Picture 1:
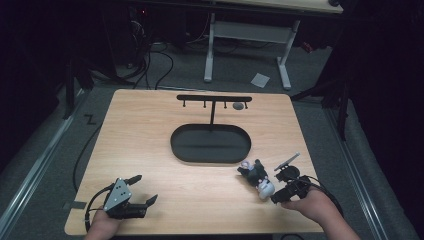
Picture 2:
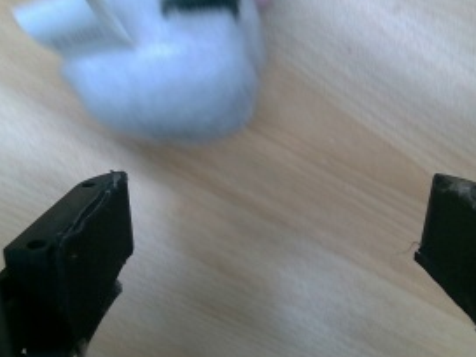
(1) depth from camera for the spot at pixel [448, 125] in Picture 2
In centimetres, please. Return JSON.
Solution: {"answer_cm": 14.3}
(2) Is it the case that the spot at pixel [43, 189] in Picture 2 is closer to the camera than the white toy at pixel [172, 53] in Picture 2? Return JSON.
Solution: {"answer": false}
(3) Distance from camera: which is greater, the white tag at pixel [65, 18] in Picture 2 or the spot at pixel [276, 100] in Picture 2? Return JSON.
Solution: {"answer": "spot at pixel [276, 100] in Picture 2"}
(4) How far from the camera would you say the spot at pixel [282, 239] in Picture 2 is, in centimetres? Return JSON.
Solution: {"answer_cm": 15.0}
